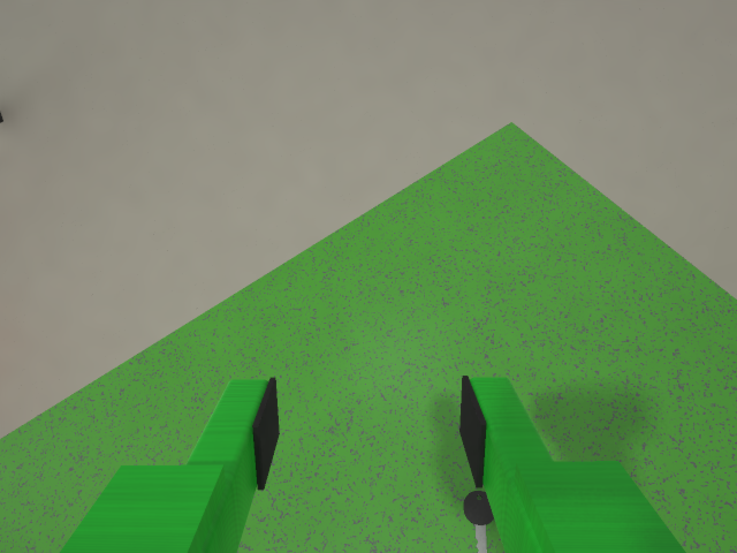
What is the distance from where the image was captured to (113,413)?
0.514m

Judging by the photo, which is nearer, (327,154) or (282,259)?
(282,259)

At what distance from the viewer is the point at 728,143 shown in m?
1.629

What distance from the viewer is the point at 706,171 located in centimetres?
159.2

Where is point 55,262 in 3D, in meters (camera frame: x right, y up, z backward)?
(-1.101, 0.051, -1.864)

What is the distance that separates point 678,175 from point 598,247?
1329 mm

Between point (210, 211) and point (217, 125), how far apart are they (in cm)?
43.8

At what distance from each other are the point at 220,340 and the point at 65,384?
52.73 inches

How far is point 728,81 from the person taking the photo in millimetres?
1755

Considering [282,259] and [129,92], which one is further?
[129,92]

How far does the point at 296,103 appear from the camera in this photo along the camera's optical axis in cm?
207.5

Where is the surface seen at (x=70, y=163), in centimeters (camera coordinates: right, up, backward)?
(-119.7, 45.6, -212.7)

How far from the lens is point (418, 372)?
1.580ft

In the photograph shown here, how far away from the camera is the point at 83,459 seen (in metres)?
0.495

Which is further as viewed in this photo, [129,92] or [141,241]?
[129,92]

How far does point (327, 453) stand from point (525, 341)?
202mm

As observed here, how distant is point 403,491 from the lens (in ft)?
1.418
